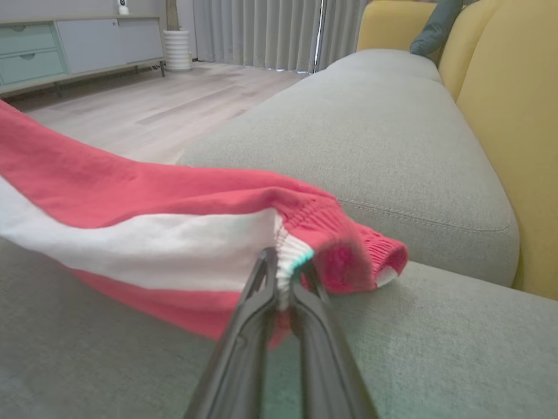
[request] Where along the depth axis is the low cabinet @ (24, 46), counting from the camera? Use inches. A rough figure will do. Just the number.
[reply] 68
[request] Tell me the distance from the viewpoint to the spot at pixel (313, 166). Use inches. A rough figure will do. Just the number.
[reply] 17
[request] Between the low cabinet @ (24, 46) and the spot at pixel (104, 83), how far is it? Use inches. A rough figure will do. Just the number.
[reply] 32
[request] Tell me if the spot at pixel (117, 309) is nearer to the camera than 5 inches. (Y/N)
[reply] N
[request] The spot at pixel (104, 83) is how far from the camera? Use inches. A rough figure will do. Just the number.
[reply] 100
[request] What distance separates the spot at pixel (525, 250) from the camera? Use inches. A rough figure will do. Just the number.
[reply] 15
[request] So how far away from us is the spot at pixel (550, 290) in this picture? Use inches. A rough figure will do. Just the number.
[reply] 13
